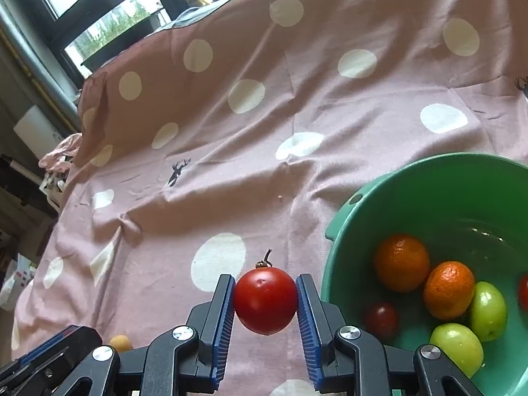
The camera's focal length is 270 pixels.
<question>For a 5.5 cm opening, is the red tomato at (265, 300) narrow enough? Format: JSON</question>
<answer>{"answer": true}</answer>
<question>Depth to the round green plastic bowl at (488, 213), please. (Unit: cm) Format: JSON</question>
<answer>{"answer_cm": 17.0}</answer>
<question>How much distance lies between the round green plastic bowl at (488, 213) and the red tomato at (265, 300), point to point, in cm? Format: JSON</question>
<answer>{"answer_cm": 19.8}</answer>
